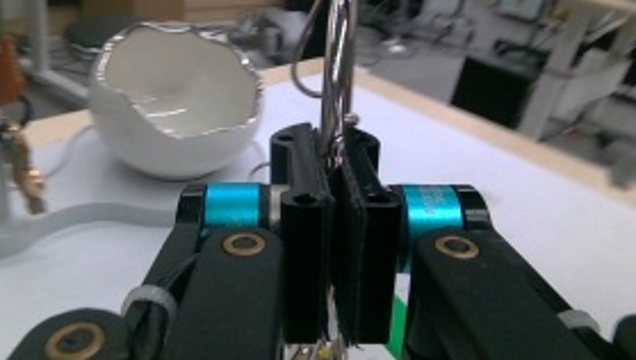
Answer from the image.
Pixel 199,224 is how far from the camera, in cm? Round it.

approximately 8 centimetres

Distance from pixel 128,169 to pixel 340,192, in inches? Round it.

approximately 13 inches

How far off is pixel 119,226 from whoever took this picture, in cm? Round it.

approximately 34 centimetres

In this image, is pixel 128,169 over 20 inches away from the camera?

no

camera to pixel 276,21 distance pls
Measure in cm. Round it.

approximately 243 centimetres

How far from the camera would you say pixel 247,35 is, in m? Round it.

approximately 2.52 metres

